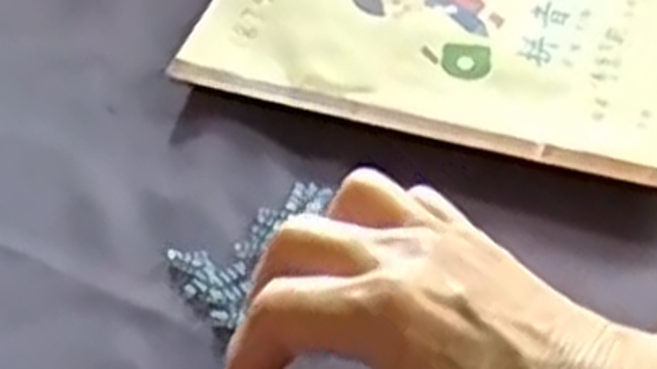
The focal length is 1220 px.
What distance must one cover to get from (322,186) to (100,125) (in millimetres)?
93

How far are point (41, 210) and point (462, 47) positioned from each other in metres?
0.17

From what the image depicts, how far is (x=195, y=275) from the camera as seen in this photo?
423mm

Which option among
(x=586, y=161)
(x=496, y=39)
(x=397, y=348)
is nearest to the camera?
(x=397, y=348)

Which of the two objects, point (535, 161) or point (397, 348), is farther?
point (535, 161)

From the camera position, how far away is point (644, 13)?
471 millimetres

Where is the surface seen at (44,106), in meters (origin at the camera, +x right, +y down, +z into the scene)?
(-0.108, -0.030, 0.485)

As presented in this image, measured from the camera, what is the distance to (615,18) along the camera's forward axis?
18.48 inches

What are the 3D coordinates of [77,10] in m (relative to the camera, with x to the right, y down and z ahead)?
(-0.103, -0.072, 0.520)

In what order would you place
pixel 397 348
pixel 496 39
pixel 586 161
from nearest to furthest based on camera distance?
pixel 397 348, pixel 586 161, pixel 496 39

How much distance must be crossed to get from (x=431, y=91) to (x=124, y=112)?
0.12 meters

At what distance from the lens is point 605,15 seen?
18.56 inches

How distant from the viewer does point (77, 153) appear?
465 millimetres

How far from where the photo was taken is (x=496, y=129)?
441 millimetres

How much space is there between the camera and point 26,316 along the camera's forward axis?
422 mm

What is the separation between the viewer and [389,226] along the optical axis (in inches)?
14.59

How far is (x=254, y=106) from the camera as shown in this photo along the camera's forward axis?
1.522ft

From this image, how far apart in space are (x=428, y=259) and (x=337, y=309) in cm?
3.0

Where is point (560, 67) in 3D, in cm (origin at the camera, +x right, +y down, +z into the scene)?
(8.8, -4.5, 45.7)

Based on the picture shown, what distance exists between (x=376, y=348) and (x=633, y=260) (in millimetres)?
126

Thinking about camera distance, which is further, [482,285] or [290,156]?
[290,156]

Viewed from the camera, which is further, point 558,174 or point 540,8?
point 540,8

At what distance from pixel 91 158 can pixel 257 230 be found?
73 millimetres
